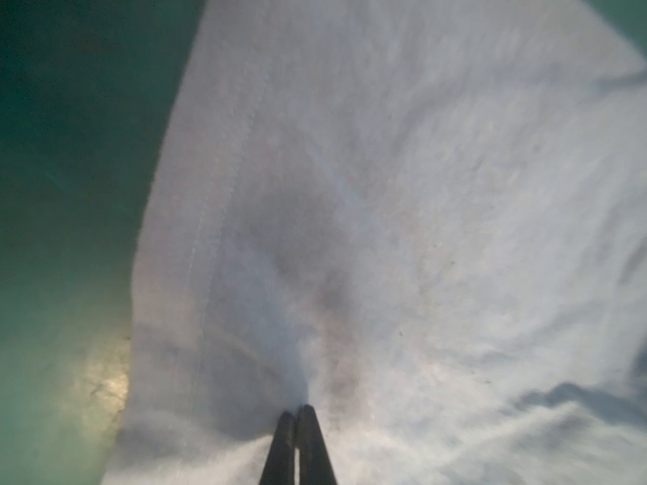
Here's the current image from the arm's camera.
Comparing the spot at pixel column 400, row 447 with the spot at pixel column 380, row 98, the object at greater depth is the spot at pixel column 400, row 447.
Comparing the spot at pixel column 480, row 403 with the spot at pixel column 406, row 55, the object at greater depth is the spot at pixel column 480, row 403.
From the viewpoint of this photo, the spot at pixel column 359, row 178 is 0.093 m away.
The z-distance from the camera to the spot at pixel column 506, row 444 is 0.126 m.
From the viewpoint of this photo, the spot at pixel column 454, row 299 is 0.107 m away.
